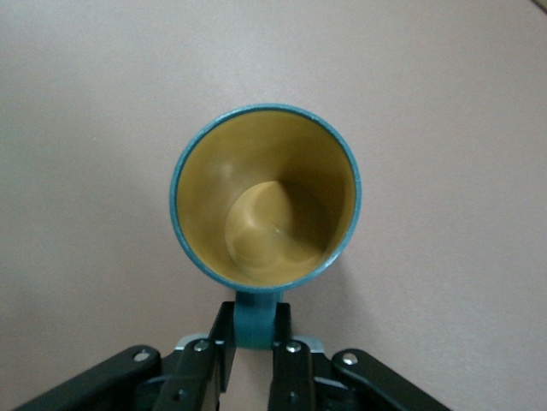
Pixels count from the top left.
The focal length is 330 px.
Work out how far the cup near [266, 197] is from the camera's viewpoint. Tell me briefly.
It's roughly 23.7 cm from the lens.

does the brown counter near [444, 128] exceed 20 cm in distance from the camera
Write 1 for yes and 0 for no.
1

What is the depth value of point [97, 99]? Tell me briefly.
That's 28.0 cm.

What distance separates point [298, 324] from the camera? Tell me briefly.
21.4 cm.

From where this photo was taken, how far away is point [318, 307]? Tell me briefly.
Point [318, 307] sits about 21.5 cm away.

